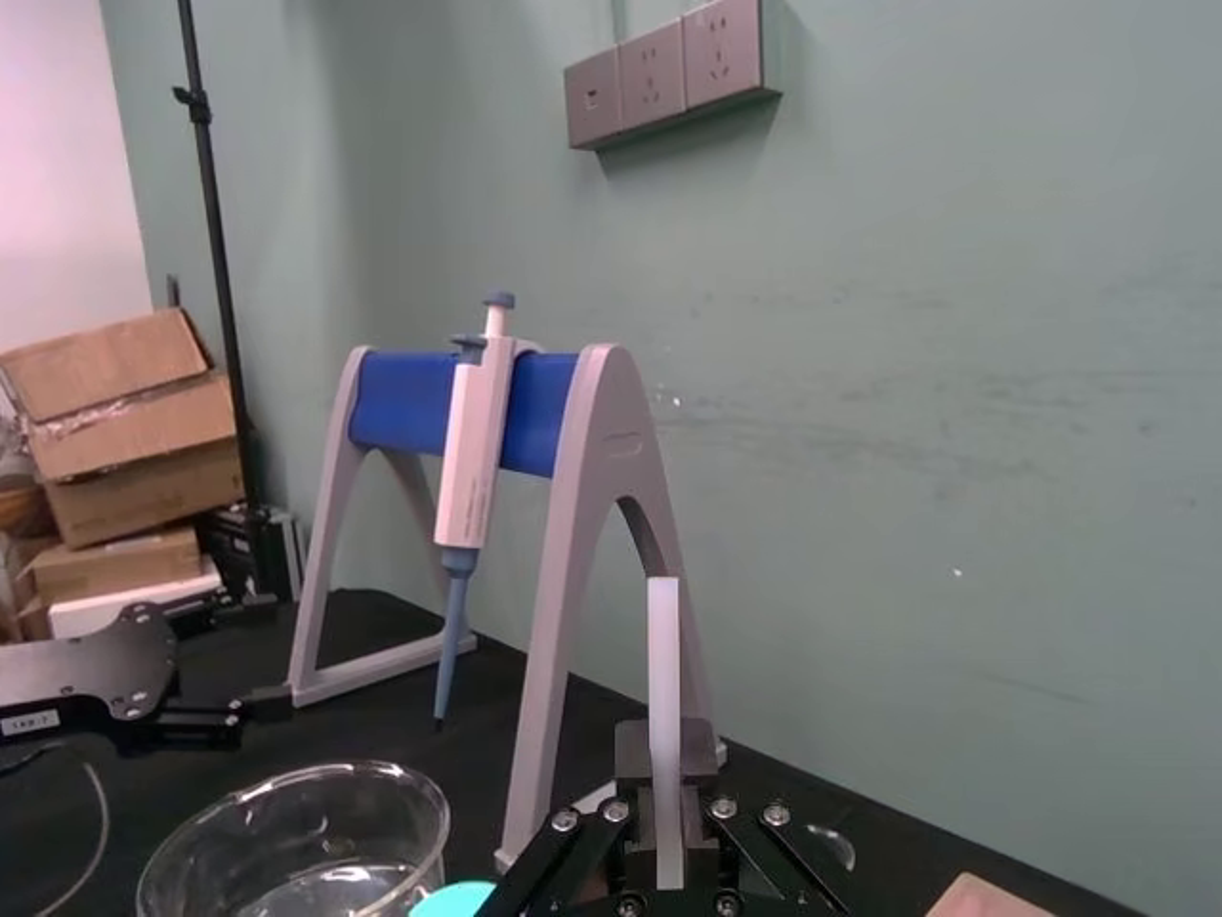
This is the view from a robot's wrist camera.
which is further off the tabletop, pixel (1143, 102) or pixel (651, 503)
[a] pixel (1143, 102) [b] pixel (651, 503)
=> [a]
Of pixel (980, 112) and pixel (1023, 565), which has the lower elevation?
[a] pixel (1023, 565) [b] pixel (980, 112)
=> [a]
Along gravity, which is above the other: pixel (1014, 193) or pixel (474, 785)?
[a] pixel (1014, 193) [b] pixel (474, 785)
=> [a]
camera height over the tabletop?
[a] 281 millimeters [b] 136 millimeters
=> [a]
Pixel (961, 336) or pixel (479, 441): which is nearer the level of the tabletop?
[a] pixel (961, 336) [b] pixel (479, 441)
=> [b]
